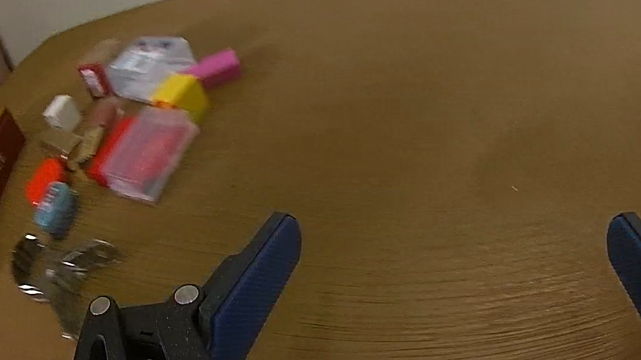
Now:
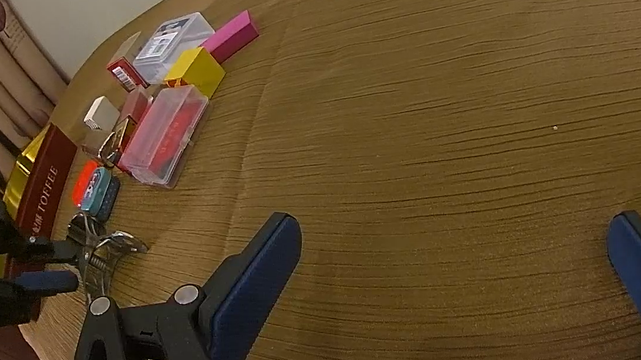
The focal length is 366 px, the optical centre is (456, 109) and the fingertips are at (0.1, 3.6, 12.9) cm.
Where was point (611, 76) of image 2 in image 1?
[574, 134]
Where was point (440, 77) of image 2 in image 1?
[425, 124]
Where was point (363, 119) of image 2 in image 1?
[356, 160]
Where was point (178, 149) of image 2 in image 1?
[164, 169]
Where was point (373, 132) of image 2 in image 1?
[366, 170]
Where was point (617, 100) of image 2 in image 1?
[579, 154]
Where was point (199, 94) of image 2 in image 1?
[187, 120]
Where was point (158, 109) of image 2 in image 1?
[141, 126]
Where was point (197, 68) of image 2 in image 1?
[188, 96]
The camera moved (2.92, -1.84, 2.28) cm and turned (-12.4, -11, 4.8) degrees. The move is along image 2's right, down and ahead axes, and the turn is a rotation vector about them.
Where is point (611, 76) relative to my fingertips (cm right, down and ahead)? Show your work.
In image 1: (574, 134)
Lens distortion: too large to triangulate
Depth ≈ 15.4 cm
Right of the camera ≈ 7.0 cm
Down from the camera ≈ -1.5 cm
Offset = (right, down, depth) − fingertips = (7.0, -1.5, 15.4) − (0.1, 3.6, 12.9) = (6.9, -5.1, 2.5) cm
Between the fingers? no
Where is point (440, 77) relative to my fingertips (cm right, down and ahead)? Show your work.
In image 1: (425, 124)
Lens distortion: small
With the camera's turn undone = (425, 124) rotated by (12.4, 11, -4.8) degrees = (494, 44)
Disparity in x = 494 − 440 = 54 px
Pixels from centre = 494 − 456 = 38 px
Depth = (focal length × move right − pixels from centre × move ahead) / disparity = (366 × 2.92 − 38 × 2.28) / 54 = (1068.72 − 86.64) / 54 = 982.08 / 54 = 18.2 cm
Right of the camera = (x − centre x) × depth / focal length = (440 − 456) × 18.2 / 366 = -0.8 cm
Down from the camera = (y − centre y) × depth / focal length = (77 − 109) × 18.2 / 366 = -1.6 cm
Offset = (right, down, depth) − fingertips = (-0.8, -1.6, 18.2) − (0.1, 3.6, 12.9) = (-0.9, -5.2, 5.3) cm
Between the fingers? no
